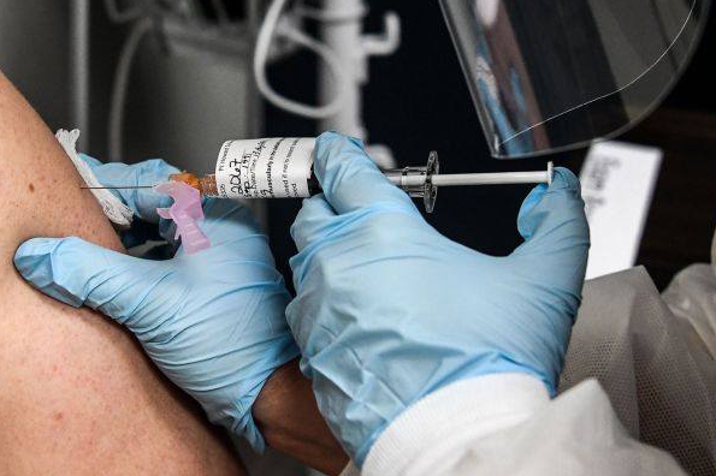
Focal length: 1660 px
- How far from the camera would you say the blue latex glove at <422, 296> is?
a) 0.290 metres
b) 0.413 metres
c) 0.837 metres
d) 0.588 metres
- d) 0.588 metres
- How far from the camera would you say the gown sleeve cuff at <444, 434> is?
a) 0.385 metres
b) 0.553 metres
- b) 0.553 metres
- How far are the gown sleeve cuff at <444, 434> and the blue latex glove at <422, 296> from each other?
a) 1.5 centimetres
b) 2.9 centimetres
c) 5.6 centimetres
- c) 5.6 centimetres
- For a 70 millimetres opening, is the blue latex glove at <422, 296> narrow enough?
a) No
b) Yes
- a) No
